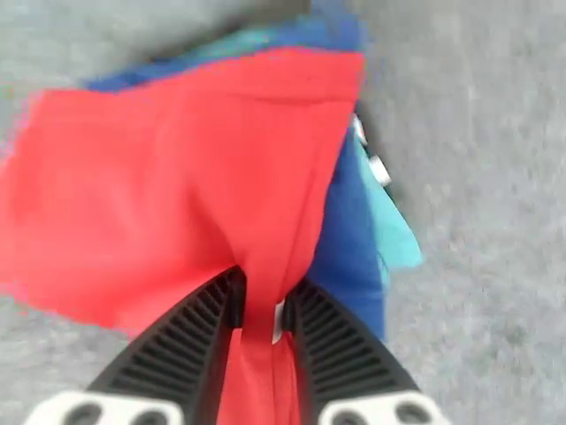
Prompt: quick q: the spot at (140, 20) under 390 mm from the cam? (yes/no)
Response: Yes.

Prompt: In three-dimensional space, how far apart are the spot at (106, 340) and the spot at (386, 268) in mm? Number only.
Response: 183

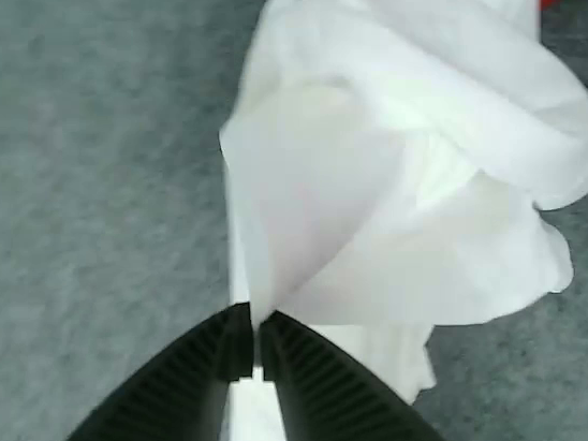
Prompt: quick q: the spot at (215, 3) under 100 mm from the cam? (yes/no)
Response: No.

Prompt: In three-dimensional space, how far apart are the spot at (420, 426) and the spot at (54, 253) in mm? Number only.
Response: 278

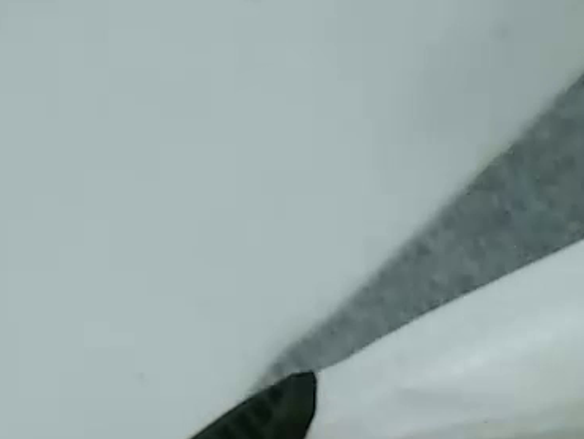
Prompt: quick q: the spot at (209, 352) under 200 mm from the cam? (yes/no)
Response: No.

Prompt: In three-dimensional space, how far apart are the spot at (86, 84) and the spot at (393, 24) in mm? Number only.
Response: 124

